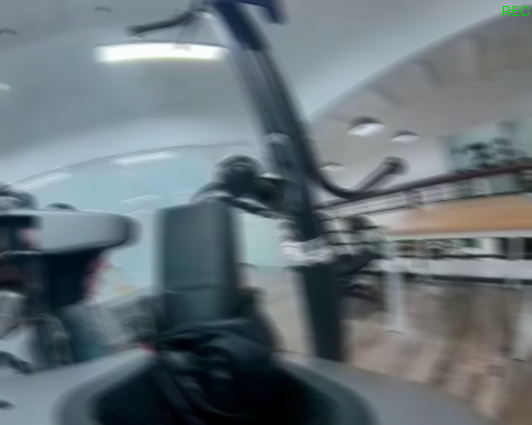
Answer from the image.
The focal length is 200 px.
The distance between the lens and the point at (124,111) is 2.28 m.
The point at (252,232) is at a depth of 3.50 m.
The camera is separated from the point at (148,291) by 1.26 m.
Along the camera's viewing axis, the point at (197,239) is 0.09 m out.
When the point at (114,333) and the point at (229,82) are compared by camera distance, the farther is the point at (229,82).
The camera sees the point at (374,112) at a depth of 3.68 m.
